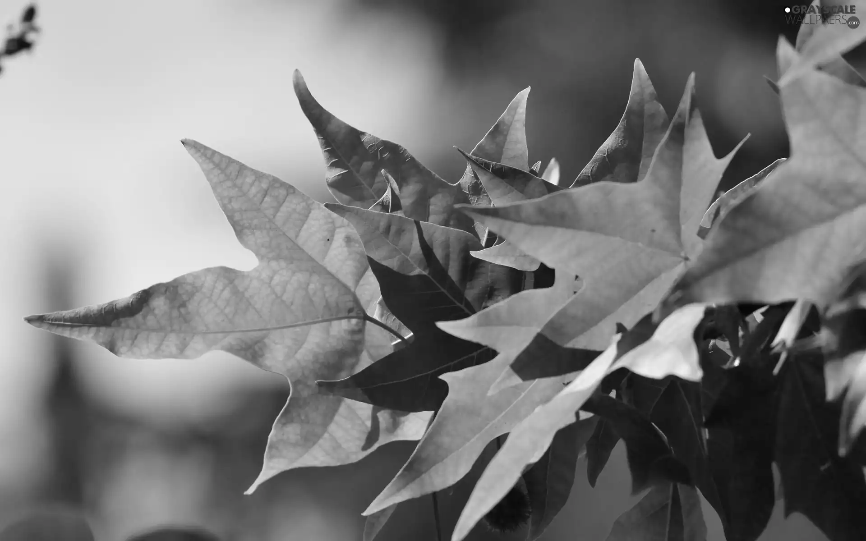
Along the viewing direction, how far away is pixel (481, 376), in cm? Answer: 25.5
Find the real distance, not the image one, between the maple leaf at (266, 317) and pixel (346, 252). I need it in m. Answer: 0.030
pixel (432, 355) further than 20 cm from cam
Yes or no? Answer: yes
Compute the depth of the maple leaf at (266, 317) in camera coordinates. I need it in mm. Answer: 287
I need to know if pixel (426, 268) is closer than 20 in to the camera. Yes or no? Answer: yes
